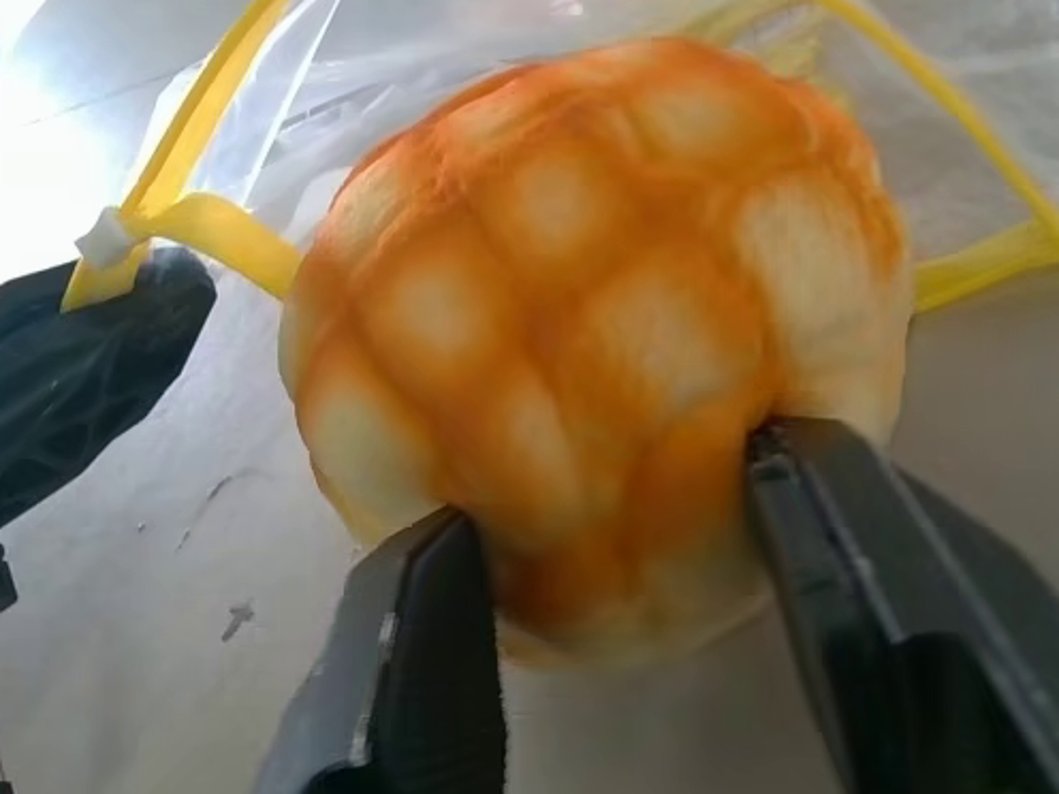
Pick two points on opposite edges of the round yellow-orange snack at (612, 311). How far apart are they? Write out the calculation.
True size ≈ 5.9 cm
Opposite edges: (461, 509), (789, 82)
Apparent size = √((789 − 461)² + (509 − 82)²) = 538 px
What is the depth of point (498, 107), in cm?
9.3
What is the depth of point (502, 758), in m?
0.083
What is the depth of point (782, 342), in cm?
8.7
